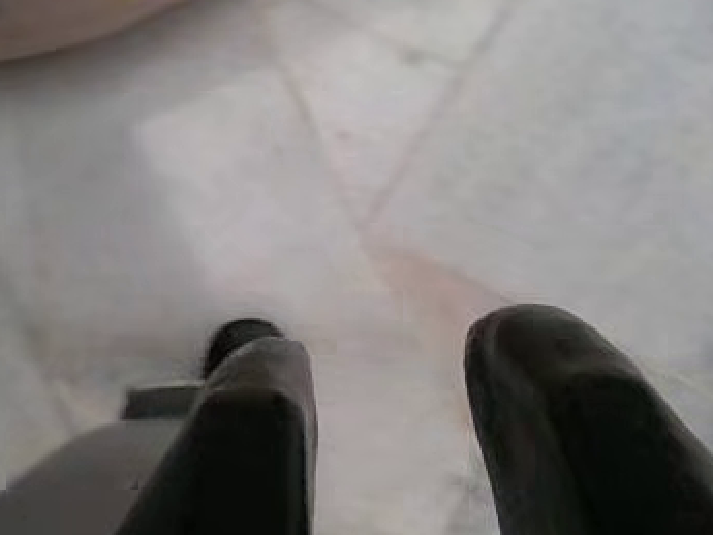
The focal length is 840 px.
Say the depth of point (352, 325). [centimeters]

about 65.2 centimeters

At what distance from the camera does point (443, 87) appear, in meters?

about 0.668 meters

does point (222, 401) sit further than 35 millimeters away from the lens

yes

